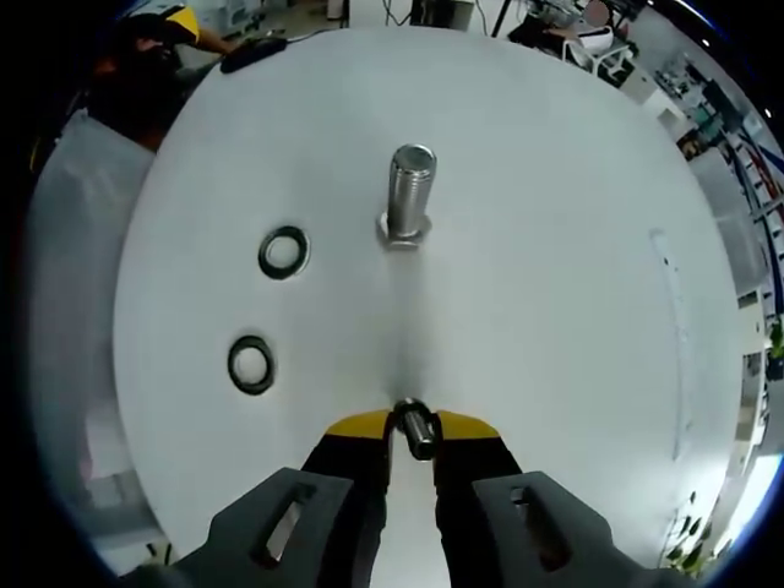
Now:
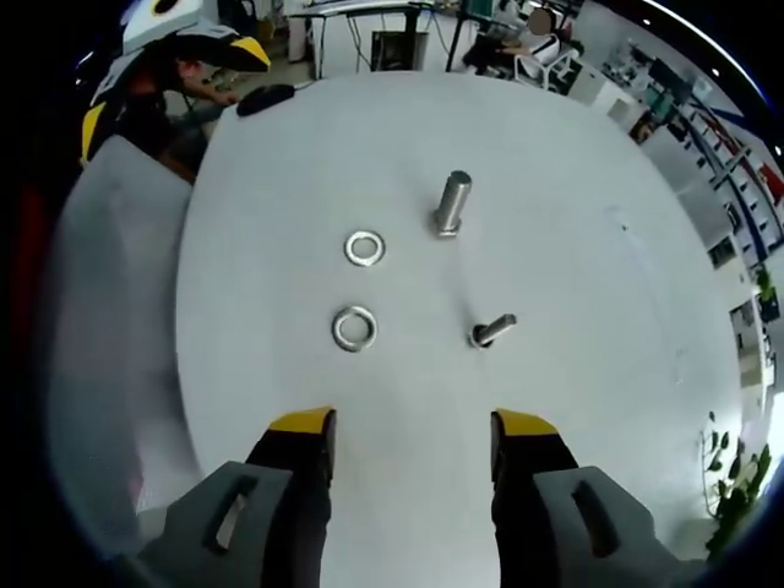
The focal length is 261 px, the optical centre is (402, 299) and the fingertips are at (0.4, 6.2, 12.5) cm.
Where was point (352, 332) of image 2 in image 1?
[250, 370]
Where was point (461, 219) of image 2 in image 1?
[429, 222]
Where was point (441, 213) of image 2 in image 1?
[393, 213]
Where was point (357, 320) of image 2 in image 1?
[255, 355]
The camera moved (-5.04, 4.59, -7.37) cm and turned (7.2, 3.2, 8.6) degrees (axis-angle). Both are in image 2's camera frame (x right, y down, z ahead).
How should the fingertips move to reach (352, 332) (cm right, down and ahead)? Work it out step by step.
Same point in image 1: (250, 370)
Lens distortion: too large to triangulate
Depth ≈ 19.3 cm
Right of the camera = (x − centre x) × depth / focal length = (352 − 402) × 19.3 / 261 = -3.7 cm
Down from the camera = (y − centre y) × depth / focal length = (332 − 299) × 19.3 / 261 = 2.4 cm
Offset = (right, down, depth) − fingertips = (-3.7, 2.4, 19.3) − (0.4, 6.2, 12.5) = (-4.1, -3.8, 6.8) cm
If I closed now, would that point be between the fingertips? no
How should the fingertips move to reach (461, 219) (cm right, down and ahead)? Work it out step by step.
Same point in image 1: (429, 222)
Lens distortion: small
With the camera's turn undone = (429, 222) rotated by (-7.2, -3.2, -8.6) degrees = (405, 255)
Parallax in x = 405 − 461 = -56 px
Pixels from centre = 405 − 402 = 3 px
Depth = (focal length × move right − pixels from centre × move ahead) / parallax = (261 × (-5.04) − 3 × (-7.37)) / (-56) = (-1315.44 − (-22.11)) / (-56) = -1293.33 / (-56) = 23.1 cm
Right of the camera ≈ 5.5 cm
Down from the camera ≈ -7.5 cm
Offset = (right, down, depth) − fingertips = (5.5, -7.5, 23.1) − (0.4, 6.2, 12.5) = (5.1, -13.7, 10.6) cm
If I closed now, would that point be between the fingertips? no
